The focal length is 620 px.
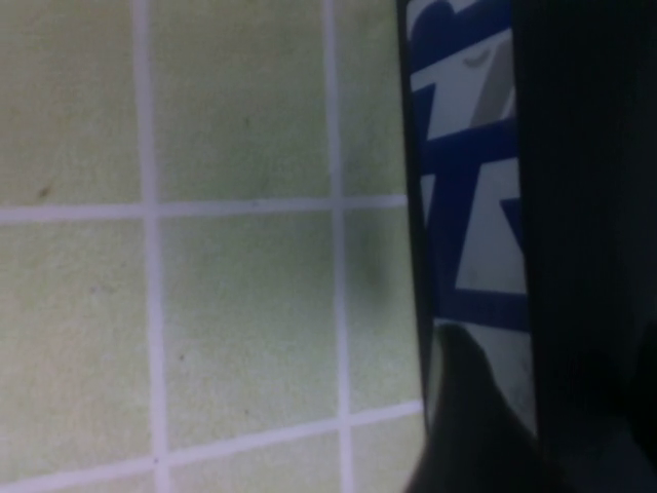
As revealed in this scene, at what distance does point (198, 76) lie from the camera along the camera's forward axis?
124mm

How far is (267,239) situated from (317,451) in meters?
0.047

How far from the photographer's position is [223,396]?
0.127 m

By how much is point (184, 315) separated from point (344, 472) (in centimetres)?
5.1

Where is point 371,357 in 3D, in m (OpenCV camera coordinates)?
(0.010, 0.022, 0.141)

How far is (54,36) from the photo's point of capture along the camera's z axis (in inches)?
4.45

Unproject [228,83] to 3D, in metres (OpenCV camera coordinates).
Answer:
(-0.020, -0.036, 0.127)

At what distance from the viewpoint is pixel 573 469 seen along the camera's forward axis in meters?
0.115

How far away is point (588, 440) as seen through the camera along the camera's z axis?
0.116 m

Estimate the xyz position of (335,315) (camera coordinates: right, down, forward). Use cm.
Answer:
(0.2, 1.2, 13.7)

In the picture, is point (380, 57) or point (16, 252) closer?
point (16, 252)

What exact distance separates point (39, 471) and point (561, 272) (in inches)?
3.95

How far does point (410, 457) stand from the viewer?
14.6cm

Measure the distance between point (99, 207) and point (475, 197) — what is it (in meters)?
0.072

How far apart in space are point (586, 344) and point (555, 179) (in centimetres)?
3.1

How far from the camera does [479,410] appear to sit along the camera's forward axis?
85mm

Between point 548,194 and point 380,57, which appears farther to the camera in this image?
point 380,57

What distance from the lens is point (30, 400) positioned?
112 millimetres

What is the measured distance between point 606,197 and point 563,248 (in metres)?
0.014

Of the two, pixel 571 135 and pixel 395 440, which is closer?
pixel 571 135

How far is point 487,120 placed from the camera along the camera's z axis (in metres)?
0.118
